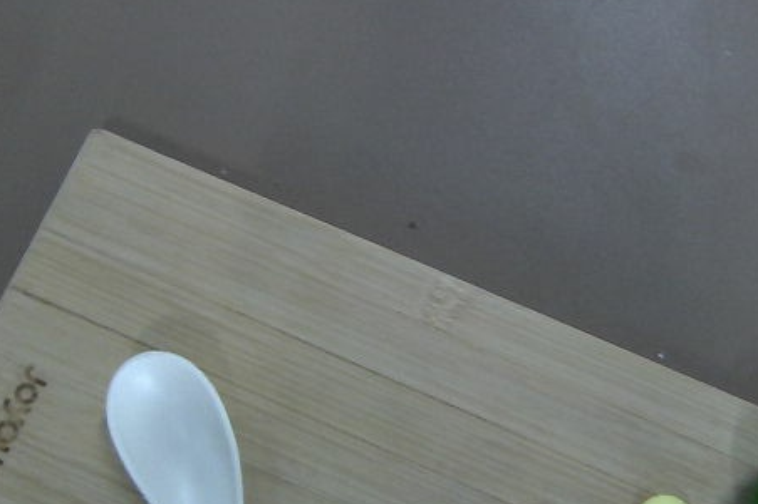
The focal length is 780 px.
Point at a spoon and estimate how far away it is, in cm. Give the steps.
Pixel: (171, 434)
Opposite edges: (145, 498), (237, 452)
Size in pixels = sqrt((237 - 145)**2 + (498 - 452)**2) = 103 px
True size ~ 3.2 cm
Distance from the camera = focal length * true size / size in pixels = 780 * 3.2 / 103 = 24.2 cm
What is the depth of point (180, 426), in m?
0.252
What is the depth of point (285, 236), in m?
0.281
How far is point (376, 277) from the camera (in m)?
0.280
